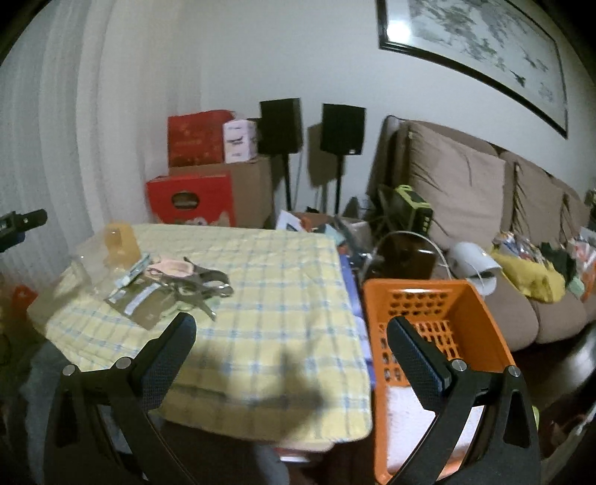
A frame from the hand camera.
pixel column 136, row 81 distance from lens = 46.0cm
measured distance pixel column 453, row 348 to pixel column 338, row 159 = 87.5cm
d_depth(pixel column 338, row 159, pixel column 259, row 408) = 79.6cm
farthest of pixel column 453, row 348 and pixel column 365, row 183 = pixel column 365, row 183
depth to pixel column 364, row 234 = 78.4cm
